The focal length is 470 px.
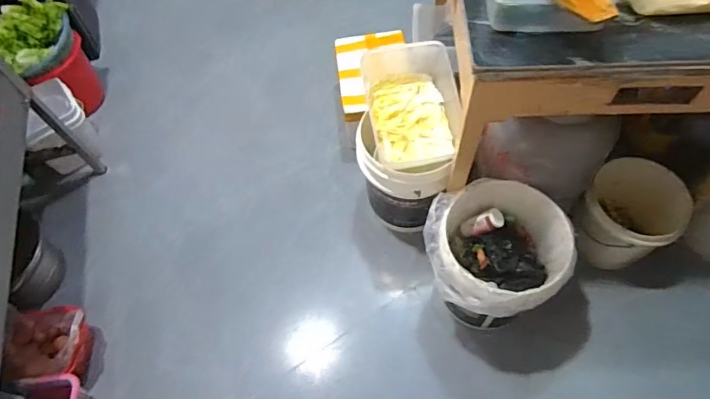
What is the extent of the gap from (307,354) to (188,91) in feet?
4.112

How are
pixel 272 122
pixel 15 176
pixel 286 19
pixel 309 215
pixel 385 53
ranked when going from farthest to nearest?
pixel 286 19
pixel 272 122
pixel 309 215
pixel 385 53
pixel 15 176

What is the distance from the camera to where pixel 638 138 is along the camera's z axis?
1637 millimetres

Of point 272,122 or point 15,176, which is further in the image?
point 272,122

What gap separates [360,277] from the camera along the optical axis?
151.9 centimetres

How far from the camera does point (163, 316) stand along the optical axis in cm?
152.4

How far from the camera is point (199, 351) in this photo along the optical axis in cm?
149.0

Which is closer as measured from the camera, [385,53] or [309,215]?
[385,53]

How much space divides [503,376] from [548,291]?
0.380m

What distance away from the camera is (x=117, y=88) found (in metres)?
1.992

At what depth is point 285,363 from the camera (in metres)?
1.461

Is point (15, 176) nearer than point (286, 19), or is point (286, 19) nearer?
point (15, 176)

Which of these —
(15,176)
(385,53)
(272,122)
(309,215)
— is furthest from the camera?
(272,122)

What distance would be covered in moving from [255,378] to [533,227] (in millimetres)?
943

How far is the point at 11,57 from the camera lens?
59.96 inches

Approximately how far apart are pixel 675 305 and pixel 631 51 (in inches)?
34.68

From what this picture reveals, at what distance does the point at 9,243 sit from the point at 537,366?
1.402 m

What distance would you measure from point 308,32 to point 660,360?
74.37 inches

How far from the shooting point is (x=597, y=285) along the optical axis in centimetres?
144.8

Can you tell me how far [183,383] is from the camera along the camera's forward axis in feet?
4.756

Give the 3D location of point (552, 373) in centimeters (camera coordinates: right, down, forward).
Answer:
(56.9, 49.8, 135.4)

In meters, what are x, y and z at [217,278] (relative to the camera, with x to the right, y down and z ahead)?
(-0.465, 0.266, 1.593)

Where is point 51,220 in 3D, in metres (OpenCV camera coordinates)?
(-1.064, 0.072, 1.649)
